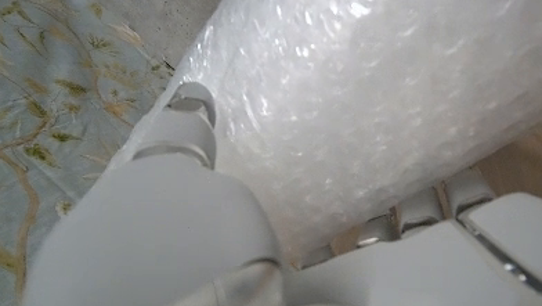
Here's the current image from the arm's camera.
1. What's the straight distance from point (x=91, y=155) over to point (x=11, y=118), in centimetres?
It's about 10.1 cm.
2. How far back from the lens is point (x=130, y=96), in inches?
27.9 in.
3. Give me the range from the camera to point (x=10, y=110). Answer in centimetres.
51.5 cm from the camera.
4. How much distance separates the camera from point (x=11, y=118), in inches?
The depth is 20.0 in.
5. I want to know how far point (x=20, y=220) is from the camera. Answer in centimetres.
Approximately 41.8 cm.
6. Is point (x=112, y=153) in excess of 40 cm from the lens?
Yes
